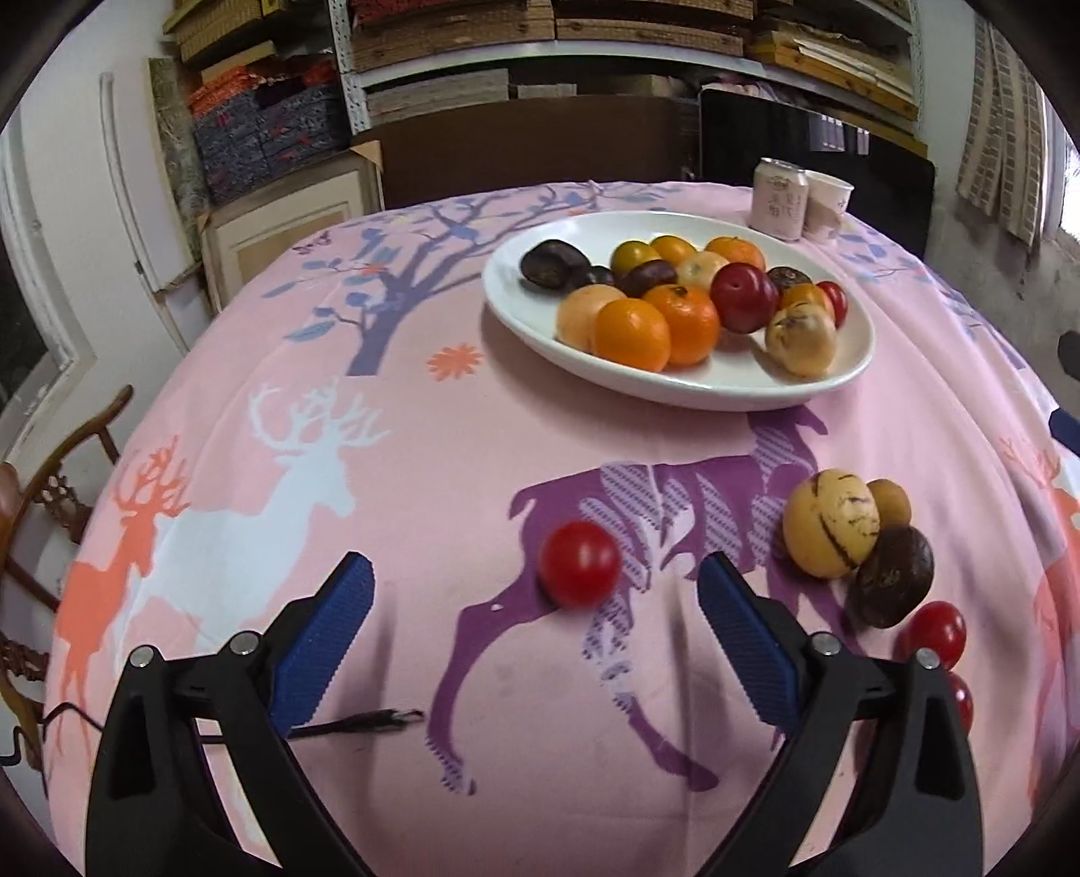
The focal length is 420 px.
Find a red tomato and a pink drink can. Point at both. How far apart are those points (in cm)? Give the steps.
Red tomato: at (580, 564), depth ≈ 12.6 cm
Pink drink can: at (778, 199), depth ≈ 33.3 cm
Difference across the image ≈ 39.3 cm
Depth difference = 33.3 - 12.6 = 20.7 cm
Straight-line distance = sqrt(difference across the image^2 + depth difference^2) = sqrt(39.3^2 + 20.7^2) = 44.4 cm
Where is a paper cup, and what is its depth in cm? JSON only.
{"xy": [825, 207], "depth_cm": 33.1}
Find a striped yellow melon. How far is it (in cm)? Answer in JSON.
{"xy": [831, 523], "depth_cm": 11.4}
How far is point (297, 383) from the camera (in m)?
0.238
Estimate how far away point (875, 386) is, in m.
0.198
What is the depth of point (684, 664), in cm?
11.9
